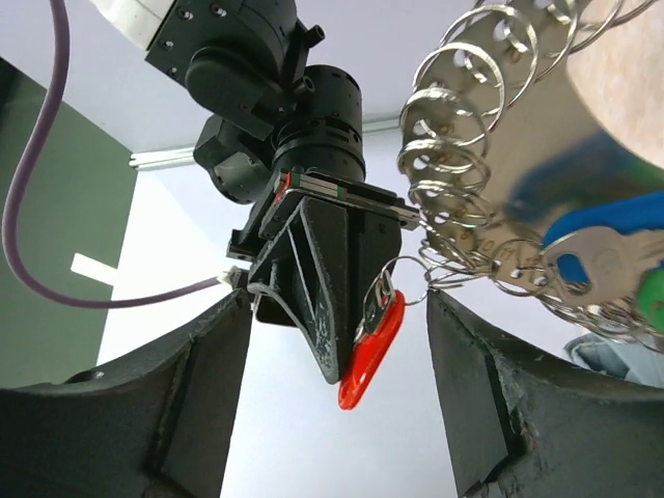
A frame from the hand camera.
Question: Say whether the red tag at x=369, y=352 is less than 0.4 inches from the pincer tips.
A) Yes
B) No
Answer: B

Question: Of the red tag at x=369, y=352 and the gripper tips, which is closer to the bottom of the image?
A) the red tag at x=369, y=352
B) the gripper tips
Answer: A

